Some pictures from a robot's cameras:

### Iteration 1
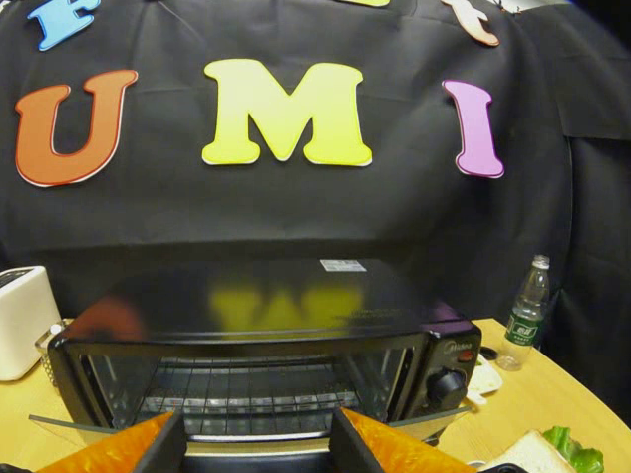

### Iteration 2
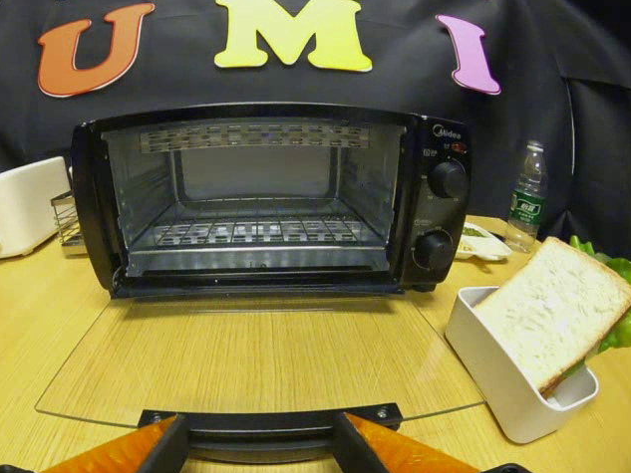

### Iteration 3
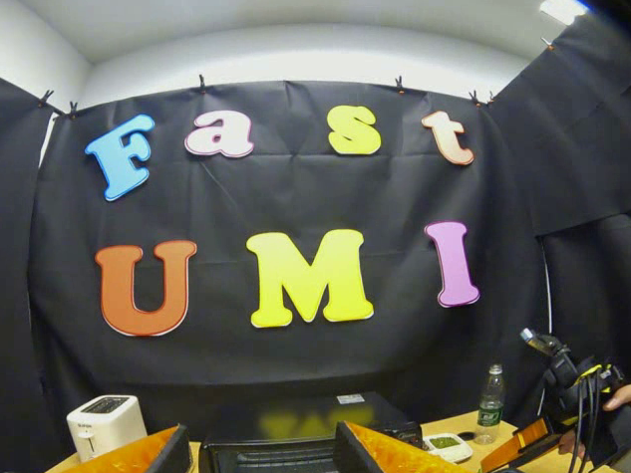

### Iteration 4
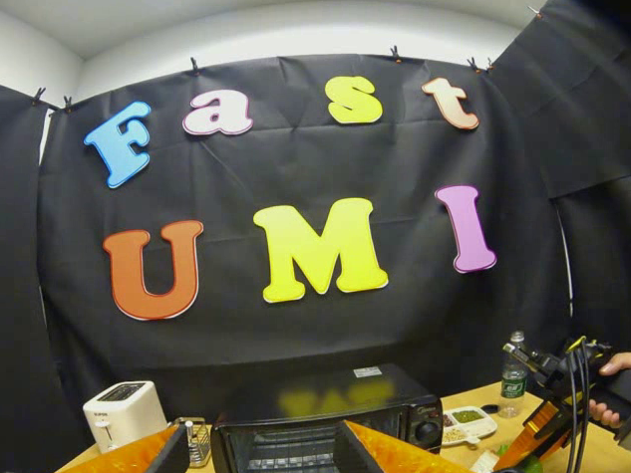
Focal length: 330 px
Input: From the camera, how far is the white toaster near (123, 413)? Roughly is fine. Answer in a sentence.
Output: As far as I can tell, the white toaster near (123, 413) is 18in from the camera.
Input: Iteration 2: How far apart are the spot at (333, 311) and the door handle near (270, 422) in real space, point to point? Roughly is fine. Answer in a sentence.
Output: The actual distance between the spot at (333, 311) and the door handle near (270, 422) is close to 7in.
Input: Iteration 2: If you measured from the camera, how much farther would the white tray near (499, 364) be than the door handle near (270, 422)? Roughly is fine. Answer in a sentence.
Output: From the viewpoint, the white tray near (499, 364) is farther than the door handle near (270, 422) by approximately 2in.
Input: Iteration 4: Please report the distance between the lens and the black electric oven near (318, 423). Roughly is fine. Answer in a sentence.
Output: The estimated depth of the black electric oven near (318, 423) from the camera is 14in.
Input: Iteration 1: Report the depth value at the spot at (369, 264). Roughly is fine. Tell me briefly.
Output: Measured from the camera, the spot at (369, 264) is 16in away.
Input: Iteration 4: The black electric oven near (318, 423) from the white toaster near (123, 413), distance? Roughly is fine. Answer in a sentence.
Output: The distance from the black electric oven near (318, 423) to the white toaster near (123, 413) is 16in.
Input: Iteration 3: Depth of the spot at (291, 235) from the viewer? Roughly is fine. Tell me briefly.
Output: From the lens, the spot at (291, 235) is about 37in away.
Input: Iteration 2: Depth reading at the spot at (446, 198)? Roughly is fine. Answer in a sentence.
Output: The camera sees the spot at (446, 198) at a depth of 11in.
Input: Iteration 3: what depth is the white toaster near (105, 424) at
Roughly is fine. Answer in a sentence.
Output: The white toaster near (105, 424) appears at a camera distance of 16in.
